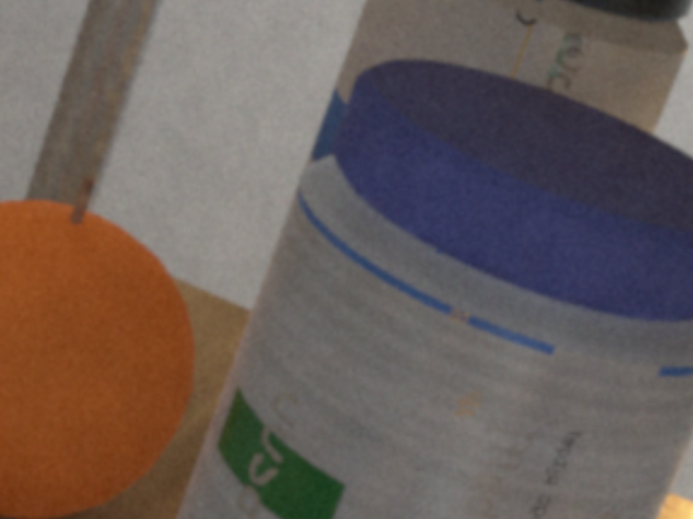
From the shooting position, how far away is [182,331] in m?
0.427

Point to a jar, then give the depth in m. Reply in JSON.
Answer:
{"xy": [435, 442], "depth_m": 0.307}

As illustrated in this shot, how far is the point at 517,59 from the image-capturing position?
0.426 m

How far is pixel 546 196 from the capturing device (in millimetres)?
299

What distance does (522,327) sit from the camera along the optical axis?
301mm

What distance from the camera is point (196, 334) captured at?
561 mm

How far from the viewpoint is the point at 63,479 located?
0.413m
